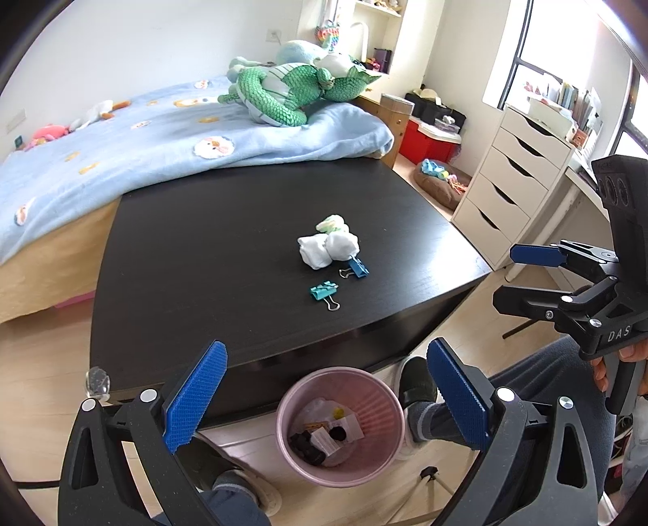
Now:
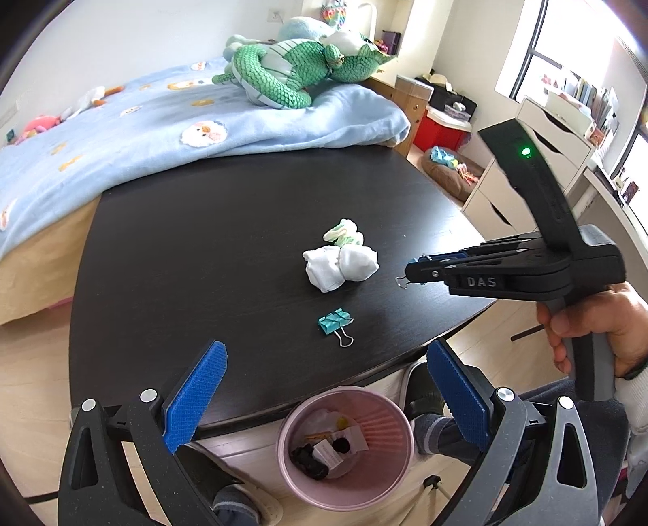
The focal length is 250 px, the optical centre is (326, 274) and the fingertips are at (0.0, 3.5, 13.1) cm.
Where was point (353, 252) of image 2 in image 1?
[336, 236]
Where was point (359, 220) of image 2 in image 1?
[346, 215]
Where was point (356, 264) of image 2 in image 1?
[339, 245]
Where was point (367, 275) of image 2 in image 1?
[350, 255]
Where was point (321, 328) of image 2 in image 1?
[312, 296]
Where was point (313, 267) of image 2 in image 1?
[305, 248]
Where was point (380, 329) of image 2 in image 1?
[362, 298]
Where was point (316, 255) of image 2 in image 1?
[308, 239]
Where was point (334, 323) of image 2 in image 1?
[323, 291]
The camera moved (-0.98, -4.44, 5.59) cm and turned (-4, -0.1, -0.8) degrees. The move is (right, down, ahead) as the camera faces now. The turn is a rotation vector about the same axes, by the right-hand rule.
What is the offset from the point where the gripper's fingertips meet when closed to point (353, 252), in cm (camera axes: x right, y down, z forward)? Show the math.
Match in image 1: (336, 236)
Lens distortion: small
Corrected for the turn = (336, 236) rotated by (4, 0.1, 0.8) degrees = (337, 218)
Shift in y = 218 - 252 = -34 px
Pixels from centre = 218 - 274 = -56 px
Depth = (focal length × move down - pixels from centre × move ahead) / shift = (250 × (-4.44) - (-56) × 5.59) / (-34) = (-1110 - (-313.04)) / (-34) = -796.96 / (-34) = 23.4 cm
Right of the camera = (x - centre x) × depth / focal length = (353 - 326) × 23.4 / 250 = 2.5 cm
Down from the camera = (y - centre y) × depth / focal length = (252 - 274) × 23.4 / 250 = -2.1 cm
Offset = (right, down, depth) - fingertips = (2.5, -2.1, 23.4) - (0.0, 3.5, 13.1) = (2.5, -5.6, 10.3) cm
Between the fingers? no
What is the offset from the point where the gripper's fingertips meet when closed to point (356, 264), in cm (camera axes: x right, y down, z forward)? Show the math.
Match in image 1: (339, 245)
Lens distortion: small
Corrected for the turn = (339, 245) rotated by (4, 0.1, 0.8) degrees = (340, 227)
Shift in y = 227 - 264 = -37 px
Pixels from centre = 227 - 274 = -47 px
Depth = (focal length × move down - pixels from centre × move ahead) / shift = (250 × (-4.44) - (-47) × 5.59) / (-37) = (-1110 - (-262.73)) / (-37) = -847.27 / (-37) = 22.9 cm
Right of the camera = (x - centre x) × depth / focal length = (356 - 326) × 22.9 / 250 = 2.7 cm
Down from the camera = (y - centre y) × depth / focal length = (264 - 274) × 22.9 / 250 = -0.9 cm
Offset = (right, down, depth) - fingertips = (2.7, -0.9, 22.9) - (0.0, 3.5, 13.1) = (2.7, -4.4, 9.8) cm
Between the fingers? no
